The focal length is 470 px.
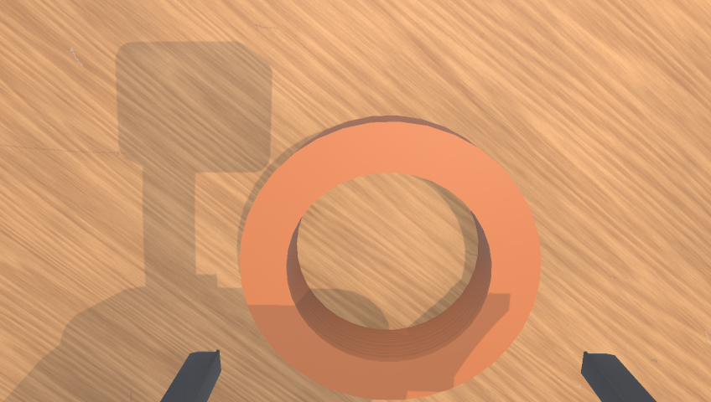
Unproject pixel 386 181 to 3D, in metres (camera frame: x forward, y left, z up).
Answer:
(0.190, -0.013, 0.008)

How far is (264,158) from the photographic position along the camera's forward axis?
0.622 ft

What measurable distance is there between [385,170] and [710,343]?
16.4 cm

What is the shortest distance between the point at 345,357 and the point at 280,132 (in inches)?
3.63

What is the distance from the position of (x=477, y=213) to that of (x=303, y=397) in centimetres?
12.2

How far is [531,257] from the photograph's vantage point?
0.170 m

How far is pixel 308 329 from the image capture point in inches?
7.17

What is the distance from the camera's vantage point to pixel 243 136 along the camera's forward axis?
188 mm

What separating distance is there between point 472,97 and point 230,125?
3.73 inches

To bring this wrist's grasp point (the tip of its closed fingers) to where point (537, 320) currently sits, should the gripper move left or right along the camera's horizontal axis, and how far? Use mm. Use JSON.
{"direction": "right", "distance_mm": 67}

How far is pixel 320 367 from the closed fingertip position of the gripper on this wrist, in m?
0.073

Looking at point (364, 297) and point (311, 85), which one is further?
point (364, 297)

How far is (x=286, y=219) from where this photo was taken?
171 millimetres

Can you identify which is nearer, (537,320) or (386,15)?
(386,15)

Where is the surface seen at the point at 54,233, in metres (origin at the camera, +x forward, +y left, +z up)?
(0.203, 0.130, -0.014)

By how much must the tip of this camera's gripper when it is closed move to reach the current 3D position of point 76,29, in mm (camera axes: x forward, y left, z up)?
(57, 118, 107)

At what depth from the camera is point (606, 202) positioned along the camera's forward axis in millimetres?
188

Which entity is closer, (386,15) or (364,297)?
(386,15)

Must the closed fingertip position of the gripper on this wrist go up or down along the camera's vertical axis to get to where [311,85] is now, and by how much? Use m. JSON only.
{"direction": "up", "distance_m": 0.086}

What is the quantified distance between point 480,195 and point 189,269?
126mm

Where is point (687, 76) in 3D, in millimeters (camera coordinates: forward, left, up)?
(174, -123, 46)

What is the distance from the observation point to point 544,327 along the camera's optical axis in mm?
204

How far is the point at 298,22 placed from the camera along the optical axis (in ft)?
0.575

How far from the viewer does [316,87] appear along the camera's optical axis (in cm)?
18.1

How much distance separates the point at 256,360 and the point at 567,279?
0.463 feet
